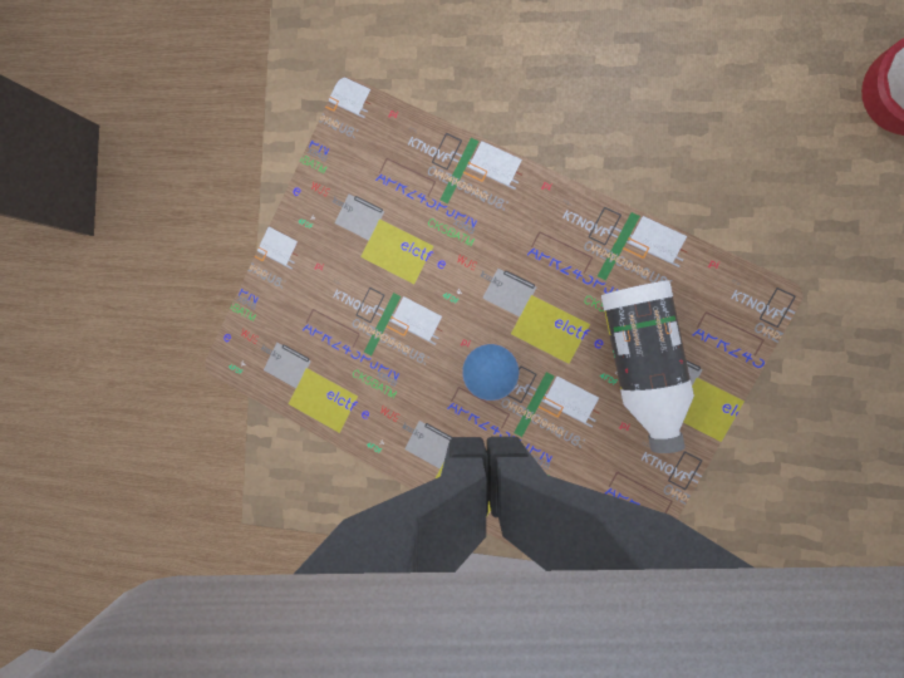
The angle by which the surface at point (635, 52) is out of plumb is 90 deg.
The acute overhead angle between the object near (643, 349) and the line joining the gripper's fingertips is 79 deg.
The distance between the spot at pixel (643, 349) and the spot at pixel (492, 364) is 13.6 centimeters.
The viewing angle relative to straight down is 7 deg.
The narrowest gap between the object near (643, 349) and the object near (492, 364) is 9.2 centimeters.
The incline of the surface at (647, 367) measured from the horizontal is 22 deg.
